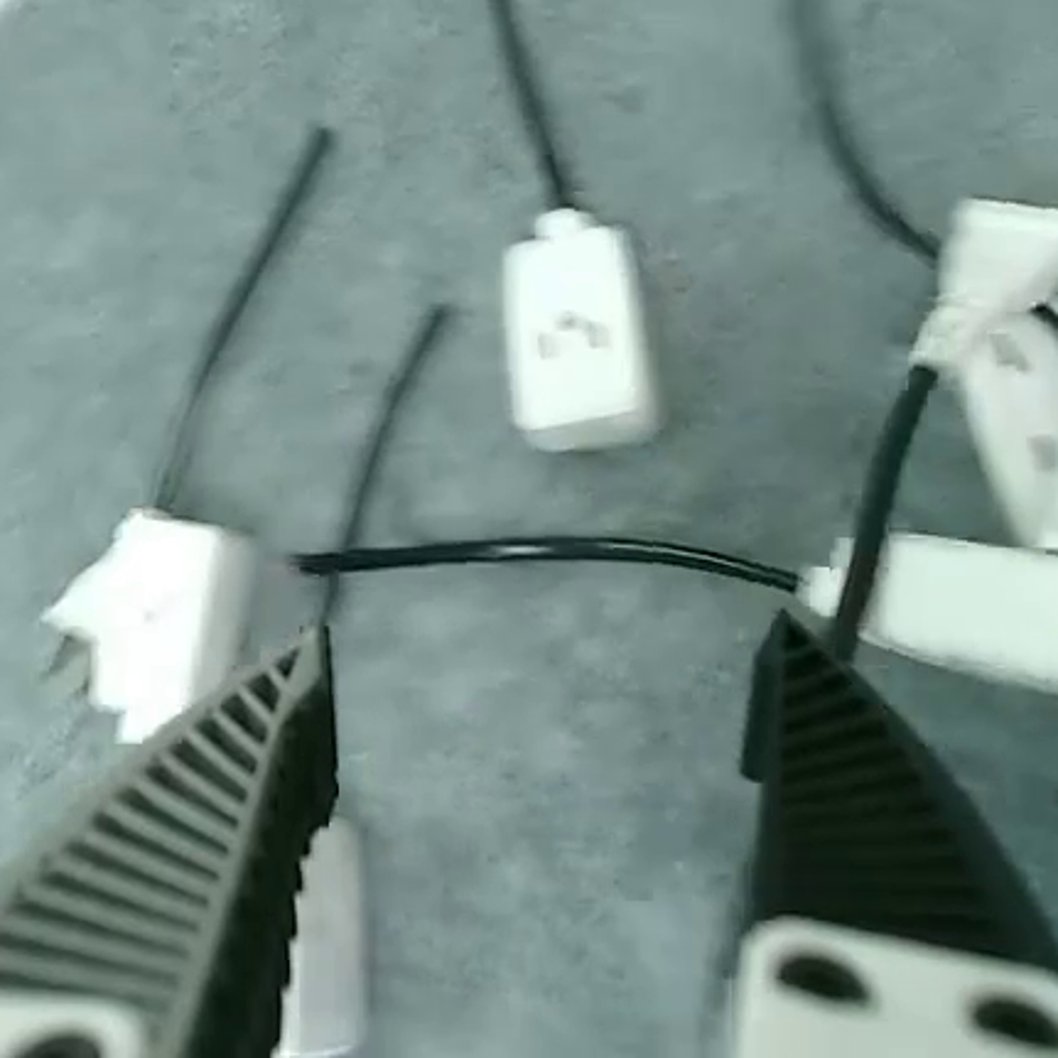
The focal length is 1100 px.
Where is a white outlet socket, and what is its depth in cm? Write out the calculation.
Position in the image: (578, 337)
Endpoints: (563, 206), (589, 448)
Size in pixels = √((589 - 563)² + (448 - 206)²) = 243 px
True size ≈ 6.1 cm
Distance = focal length · true size / size in pixels = 1100 · 6.1 / 243 = 27.6 cm
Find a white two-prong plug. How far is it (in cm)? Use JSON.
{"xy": [155, 610], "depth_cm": 27.9}
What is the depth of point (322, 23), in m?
0.35
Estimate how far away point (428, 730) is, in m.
0.26
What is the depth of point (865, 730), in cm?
10.4
